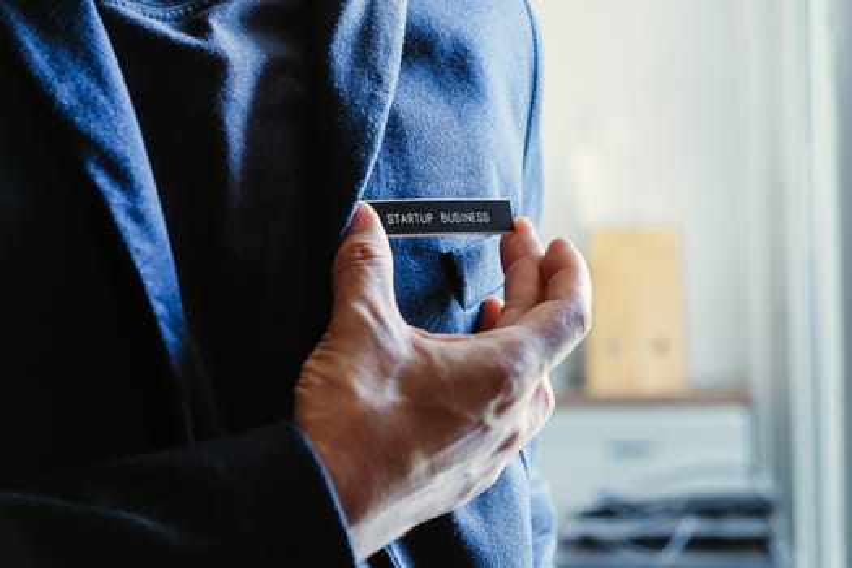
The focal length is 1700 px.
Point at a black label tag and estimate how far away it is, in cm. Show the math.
Pixel: (443, 216)
Edge pixels: (378, 215), (512, 218)
Apparent size = √((512 − 378)² + (218 − 215)²) = 134 px
True size ≈ 5.4 cm
Depth = focal length × true size / apparent size = 1700 × 5.4 / 134 = 68.5 cm
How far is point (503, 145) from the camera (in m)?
0.72
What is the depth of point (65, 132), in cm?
63.2
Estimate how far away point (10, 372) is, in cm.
63.0
